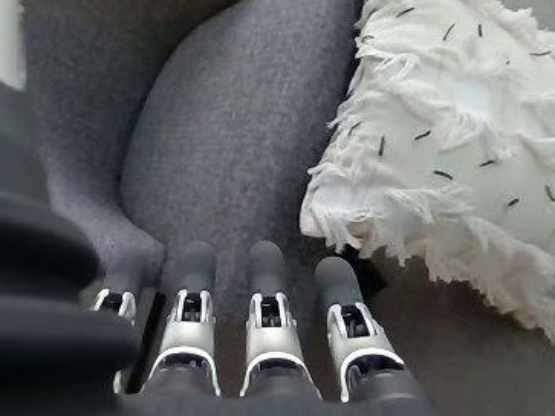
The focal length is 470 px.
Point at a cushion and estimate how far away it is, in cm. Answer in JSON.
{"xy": [471, 159], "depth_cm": 55.1}
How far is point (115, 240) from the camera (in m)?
0.745
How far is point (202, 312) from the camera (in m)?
0.131
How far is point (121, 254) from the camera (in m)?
0.730
